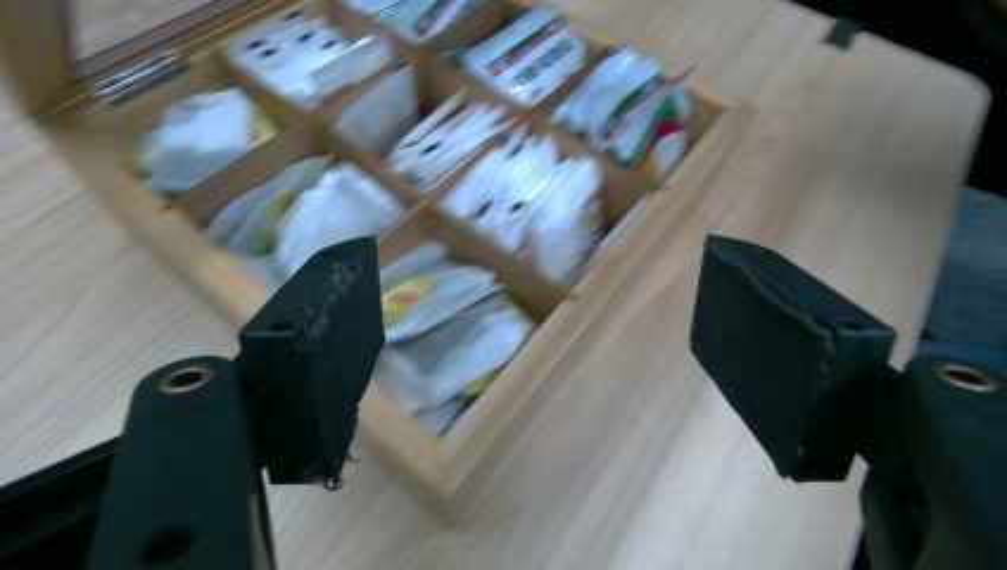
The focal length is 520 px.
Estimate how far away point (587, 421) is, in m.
0.237
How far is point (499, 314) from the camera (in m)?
0.196
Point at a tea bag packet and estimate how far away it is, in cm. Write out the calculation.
Location: (214, 124)
Opposite edges: (146, 170), (250, 102)
Apparent size = sqrt((250 - 146)^2 + (170 - 102)^2) = 124 px
Real size ≈ 5.4 cm
Distance = focal length * real size / apparent size = 520 * 5.4 / 124 = 22.6 cm
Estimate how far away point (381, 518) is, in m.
0.208
